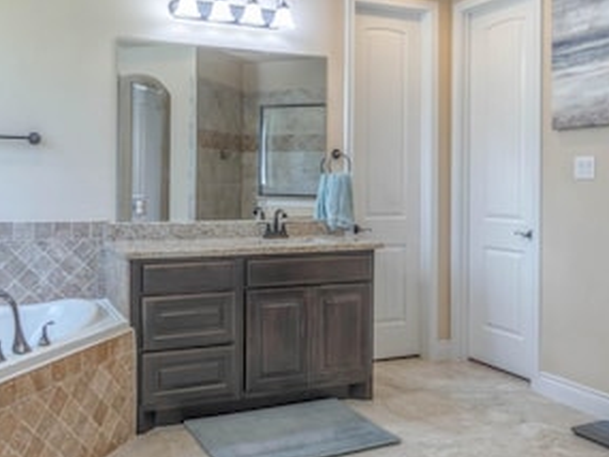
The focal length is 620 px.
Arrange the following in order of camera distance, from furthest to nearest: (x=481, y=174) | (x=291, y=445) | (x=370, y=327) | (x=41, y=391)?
(x=481, y=174)
(x=370, y=327)
(x=291, y=445)
(x=41, y=391)

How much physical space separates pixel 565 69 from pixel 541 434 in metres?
1.83

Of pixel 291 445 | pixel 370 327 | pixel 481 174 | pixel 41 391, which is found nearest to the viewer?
pixel 41 391

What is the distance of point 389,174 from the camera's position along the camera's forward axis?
404cm

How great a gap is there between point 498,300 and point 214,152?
1.97 metres

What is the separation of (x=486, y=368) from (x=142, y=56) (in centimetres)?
280

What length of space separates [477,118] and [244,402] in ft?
7.50

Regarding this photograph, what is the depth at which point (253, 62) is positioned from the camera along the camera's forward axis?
3.50 metres

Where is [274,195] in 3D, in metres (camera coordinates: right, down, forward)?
(-0.19, -0.20, 3.60)

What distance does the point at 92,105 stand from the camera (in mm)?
3047

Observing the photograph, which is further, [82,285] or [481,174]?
[481,174]

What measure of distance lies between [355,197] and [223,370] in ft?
4.80

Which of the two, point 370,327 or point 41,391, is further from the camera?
point 370,327

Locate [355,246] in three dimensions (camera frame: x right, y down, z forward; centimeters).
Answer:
(25, 8, 327)

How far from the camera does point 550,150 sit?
353 cm

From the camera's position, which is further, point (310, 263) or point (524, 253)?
point (524, 253)

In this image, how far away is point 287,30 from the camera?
11.7 feet

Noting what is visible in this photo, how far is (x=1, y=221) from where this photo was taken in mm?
2879

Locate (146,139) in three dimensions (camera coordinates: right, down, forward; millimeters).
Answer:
(-855, -481, 3204)

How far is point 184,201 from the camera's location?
11.0 feet

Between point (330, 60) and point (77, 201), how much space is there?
1.70 meters

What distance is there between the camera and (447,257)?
166 inches

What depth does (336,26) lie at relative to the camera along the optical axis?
12.2ft
